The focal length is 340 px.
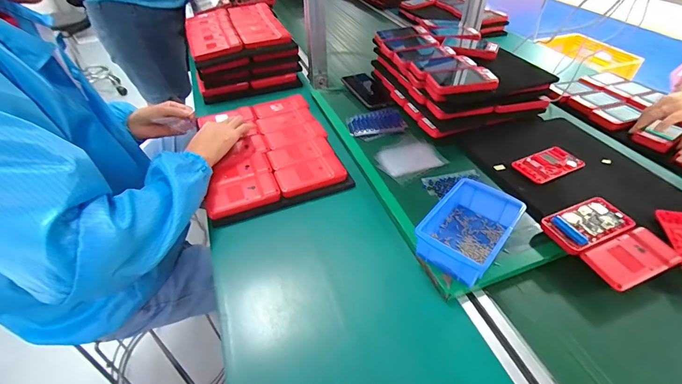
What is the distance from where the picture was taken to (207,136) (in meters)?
0.610

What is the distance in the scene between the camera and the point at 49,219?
1.144ft

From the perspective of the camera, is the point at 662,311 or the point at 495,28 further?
the point at 495,28

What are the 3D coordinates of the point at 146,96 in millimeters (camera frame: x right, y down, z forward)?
(-729, -357, 1285)

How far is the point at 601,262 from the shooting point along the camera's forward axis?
45.2 centimetres

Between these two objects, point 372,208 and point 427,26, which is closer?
point 372,208

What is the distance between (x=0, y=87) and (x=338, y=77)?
66.8 centimetres

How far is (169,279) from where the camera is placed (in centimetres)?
63.9

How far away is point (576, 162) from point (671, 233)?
0.570 feet

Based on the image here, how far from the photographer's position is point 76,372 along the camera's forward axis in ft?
4.456

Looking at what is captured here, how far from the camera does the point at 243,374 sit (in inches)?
15.91

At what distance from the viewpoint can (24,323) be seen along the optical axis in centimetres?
56.9

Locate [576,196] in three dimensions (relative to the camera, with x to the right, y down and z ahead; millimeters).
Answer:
(379, 7, 553)

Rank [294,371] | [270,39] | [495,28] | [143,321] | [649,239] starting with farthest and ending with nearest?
[495,28] → [270,39] → [143,321] → [649,239] → [294,371]

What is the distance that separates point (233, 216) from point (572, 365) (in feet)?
1.676

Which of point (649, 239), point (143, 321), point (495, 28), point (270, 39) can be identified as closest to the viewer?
point (649, 239)

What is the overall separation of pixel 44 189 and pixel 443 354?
0.493 metres

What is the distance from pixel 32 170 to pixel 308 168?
37.3 centimetres

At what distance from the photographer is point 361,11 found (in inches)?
57.47

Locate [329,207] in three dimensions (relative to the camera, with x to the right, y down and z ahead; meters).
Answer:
(-0.020, 0.026, 0.588)

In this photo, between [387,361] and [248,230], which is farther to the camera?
[248,230]

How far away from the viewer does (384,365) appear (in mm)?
437

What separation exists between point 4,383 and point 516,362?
1.757m
